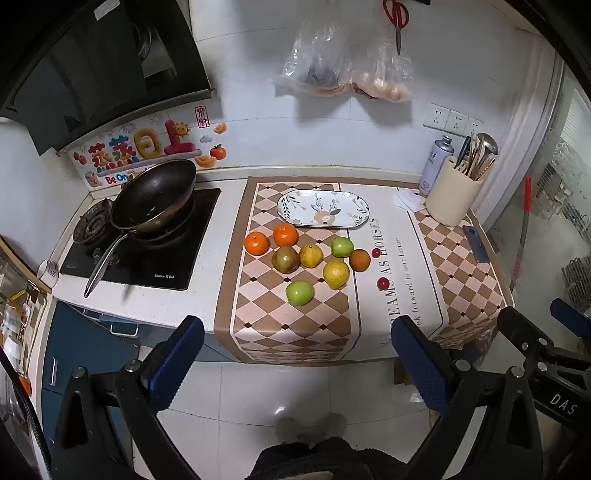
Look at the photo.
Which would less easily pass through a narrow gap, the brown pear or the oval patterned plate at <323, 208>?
The oval patterned plate.

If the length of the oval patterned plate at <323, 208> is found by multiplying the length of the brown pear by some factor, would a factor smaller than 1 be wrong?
Yes.

